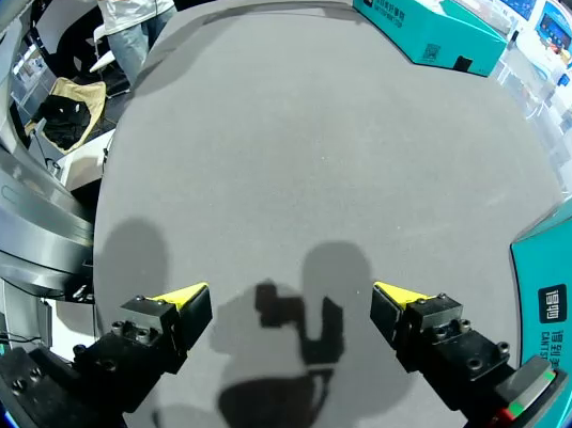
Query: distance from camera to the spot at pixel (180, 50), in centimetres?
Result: ~40.1 centimetres
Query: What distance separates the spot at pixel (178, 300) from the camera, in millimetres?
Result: ~83 millimetres
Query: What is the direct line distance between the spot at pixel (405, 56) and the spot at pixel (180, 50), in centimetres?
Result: ~52.8 centimetres
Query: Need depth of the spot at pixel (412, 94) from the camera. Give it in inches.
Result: ~12.3 inches
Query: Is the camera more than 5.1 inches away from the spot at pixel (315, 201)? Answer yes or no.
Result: yes
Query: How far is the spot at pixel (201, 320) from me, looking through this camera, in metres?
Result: ~0.095 metres
